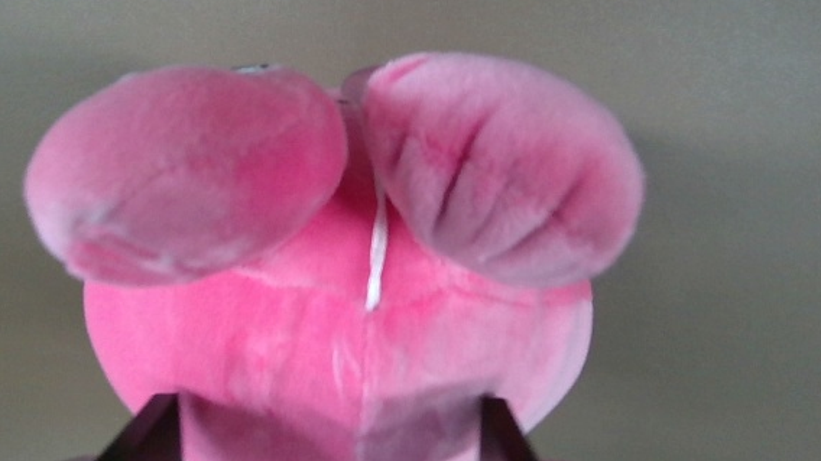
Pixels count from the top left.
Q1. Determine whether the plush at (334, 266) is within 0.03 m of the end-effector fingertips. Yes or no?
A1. No

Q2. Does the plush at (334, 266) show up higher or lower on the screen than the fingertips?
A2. Higher

